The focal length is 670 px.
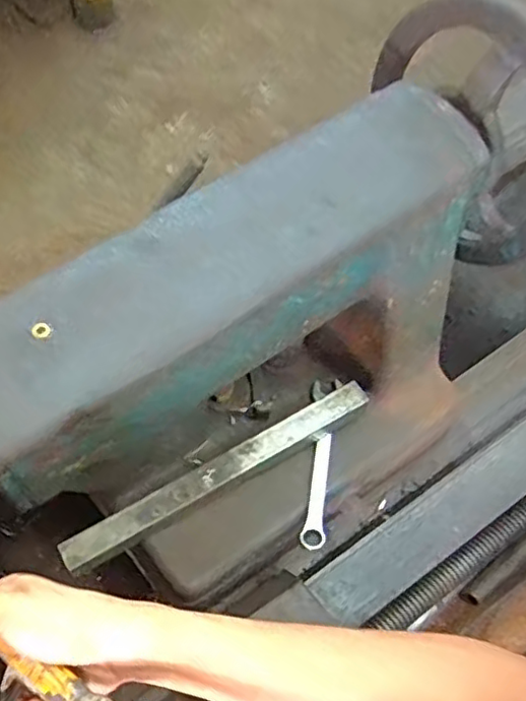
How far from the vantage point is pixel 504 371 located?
2.576 ft

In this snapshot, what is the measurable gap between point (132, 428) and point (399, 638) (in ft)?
0.74

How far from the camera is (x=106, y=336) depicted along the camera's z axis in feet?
1.43

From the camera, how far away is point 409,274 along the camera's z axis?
1.835 ft

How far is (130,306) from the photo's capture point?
0.45m

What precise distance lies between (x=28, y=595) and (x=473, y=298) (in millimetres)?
733

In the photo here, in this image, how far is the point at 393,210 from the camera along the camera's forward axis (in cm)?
50.4

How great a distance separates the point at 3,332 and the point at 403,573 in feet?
1.46

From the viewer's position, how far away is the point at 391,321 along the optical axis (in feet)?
1.93

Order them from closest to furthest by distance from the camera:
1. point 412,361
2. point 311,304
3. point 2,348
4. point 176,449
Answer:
point 2,348 < point 311,304 < point 176,449 < point 412,361

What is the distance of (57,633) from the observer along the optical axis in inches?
13.33

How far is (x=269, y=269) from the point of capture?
47.4 centimetres

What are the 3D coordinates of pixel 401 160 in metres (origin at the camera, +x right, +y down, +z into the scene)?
(0.100, -0.134, 0.539)

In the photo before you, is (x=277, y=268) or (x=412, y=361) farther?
(x=412, y=361)

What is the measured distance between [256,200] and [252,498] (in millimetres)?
250

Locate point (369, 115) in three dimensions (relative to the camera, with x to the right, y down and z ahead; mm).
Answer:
(78, -173, 563)

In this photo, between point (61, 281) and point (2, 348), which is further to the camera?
point (61, 281)

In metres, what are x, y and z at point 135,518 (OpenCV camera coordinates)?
(-0.107, 0.140, 0.538)

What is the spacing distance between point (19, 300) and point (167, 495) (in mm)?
208

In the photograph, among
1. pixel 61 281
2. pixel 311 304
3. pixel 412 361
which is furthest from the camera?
pixel 412 361

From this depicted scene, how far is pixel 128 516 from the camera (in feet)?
1.76

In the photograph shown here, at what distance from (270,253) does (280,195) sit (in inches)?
1.81
